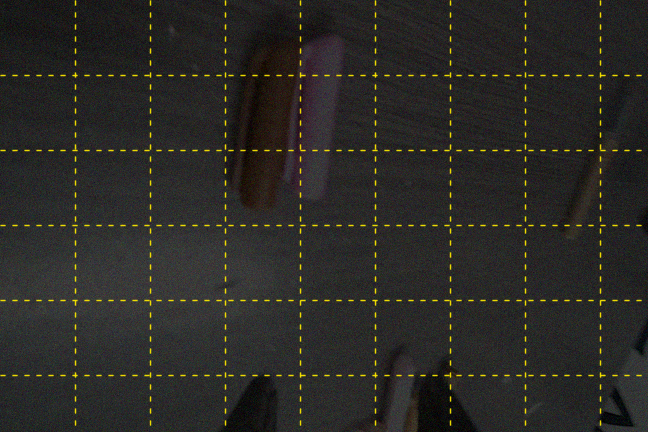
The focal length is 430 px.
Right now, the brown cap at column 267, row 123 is 8.7 cm from the gripper tips.
